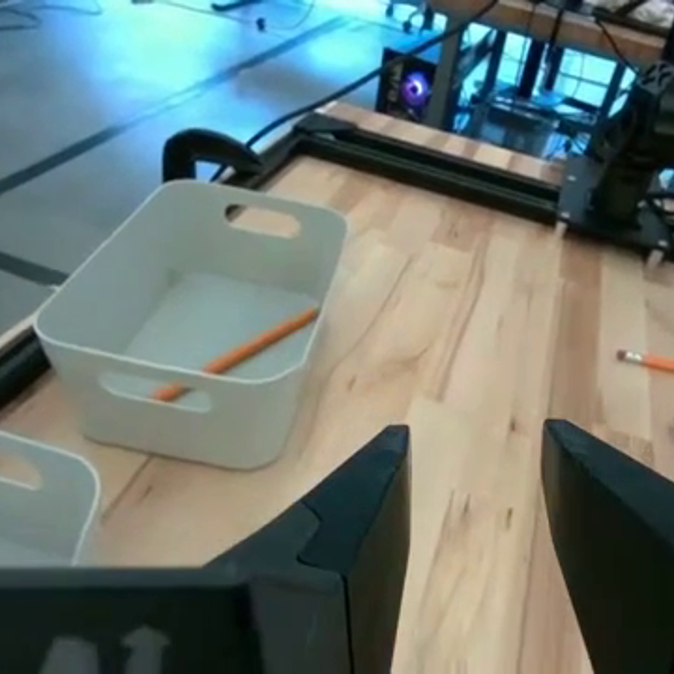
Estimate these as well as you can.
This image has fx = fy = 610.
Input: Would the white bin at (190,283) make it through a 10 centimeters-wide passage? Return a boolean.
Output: false
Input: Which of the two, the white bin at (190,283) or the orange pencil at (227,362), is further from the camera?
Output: the white bin
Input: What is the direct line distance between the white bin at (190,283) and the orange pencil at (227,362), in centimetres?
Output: 10 centimeters
